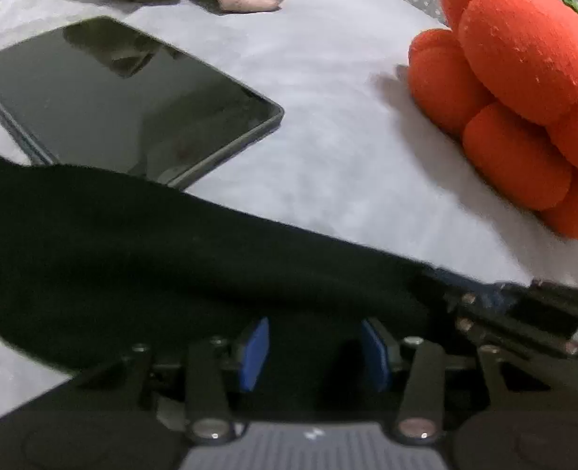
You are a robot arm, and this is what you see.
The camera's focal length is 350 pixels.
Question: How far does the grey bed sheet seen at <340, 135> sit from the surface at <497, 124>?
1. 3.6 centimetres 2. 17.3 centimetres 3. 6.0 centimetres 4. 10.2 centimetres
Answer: 2.

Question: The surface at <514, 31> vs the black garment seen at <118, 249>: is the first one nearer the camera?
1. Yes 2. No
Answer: 2.

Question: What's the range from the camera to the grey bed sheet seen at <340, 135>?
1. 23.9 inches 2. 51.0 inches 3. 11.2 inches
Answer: 3.

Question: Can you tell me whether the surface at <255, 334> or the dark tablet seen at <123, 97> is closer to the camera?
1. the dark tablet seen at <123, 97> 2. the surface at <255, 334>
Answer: 2.

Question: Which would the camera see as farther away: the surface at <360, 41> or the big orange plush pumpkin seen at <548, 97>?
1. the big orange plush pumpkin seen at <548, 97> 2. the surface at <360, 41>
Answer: 2.

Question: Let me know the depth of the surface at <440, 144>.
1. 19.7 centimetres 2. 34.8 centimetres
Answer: 2.

